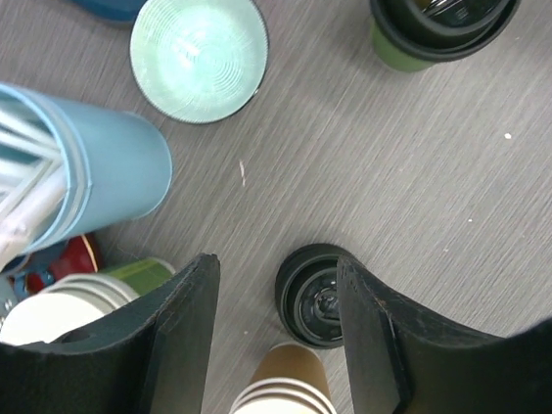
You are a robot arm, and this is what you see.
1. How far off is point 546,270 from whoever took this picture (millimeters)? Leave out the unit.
344
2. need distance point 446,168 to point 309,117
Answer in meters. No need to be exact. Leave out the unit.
0.13
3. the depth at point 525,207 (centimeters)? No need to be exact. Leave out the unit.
34
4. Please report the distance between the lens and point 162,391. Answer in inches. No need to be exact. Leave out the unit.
3
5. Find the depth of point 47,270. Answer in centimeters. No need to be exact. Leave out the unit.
37
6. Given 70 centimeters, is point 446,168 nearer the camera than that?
yep
